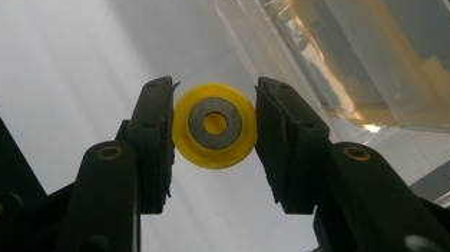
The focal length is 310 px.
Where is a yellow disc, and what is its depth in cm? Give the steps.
Location: (214, 135)
Endpoints: (174, 126), (255, 126)
Size in pixels = 255 - 174 = 81 px
True size ≈ 2.3 cm
Distance = focal length × true size / size in pixels = 310 × 2.3 / 81 = 8.8 cm
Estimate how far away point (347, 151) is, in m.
0.071
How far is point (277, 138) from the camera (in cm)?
8.1
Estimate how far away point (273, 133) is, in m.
0.084
